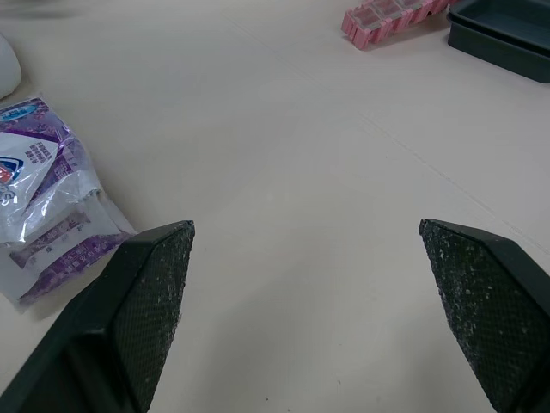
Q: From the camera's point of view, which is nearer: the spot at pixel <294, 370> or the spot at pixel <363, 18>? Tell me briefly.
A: The spot at pixel <294, 370>, I think.
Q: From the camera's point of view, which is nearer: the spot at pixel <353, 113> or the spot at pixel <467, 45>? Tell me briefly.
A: The spot at pixel <353, 113>, I think.
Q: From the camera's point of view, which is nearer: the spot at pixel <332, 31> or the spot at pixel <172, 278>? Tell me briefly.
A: The spot at pixel <172, 278>, I think.
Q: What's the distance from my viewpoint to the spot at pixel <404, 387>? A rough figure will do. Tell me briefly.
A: Looks like 106 mm.
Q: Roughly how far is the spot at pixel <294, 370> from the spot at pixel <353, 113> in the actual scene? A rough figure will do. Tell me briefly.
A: I get 167 mm.
